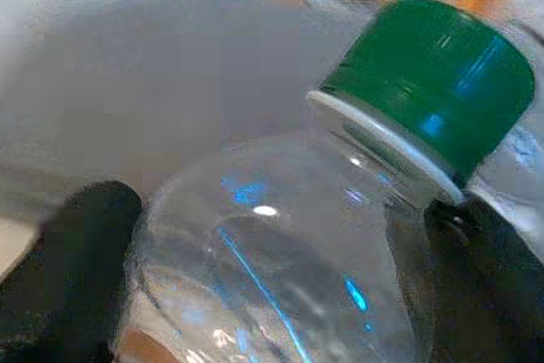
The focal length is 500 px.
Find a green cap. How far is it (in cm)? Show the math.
Pixel: (436, 81)
Endpoints: (365, 30), (508, 131)
Size in pixels = √((508 − 365)² + (131 − 30)²) = 175 px
Actual size ≈ 2.8 cm
Distance from the camera = focal length × actual size ÷ size in pixels = 500 × 2.8 ÷ 175 = 8.0 cm
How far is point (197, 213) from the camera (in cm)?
9.7
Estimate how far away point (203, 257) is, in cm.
9.3
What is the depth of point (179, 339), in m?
0.088
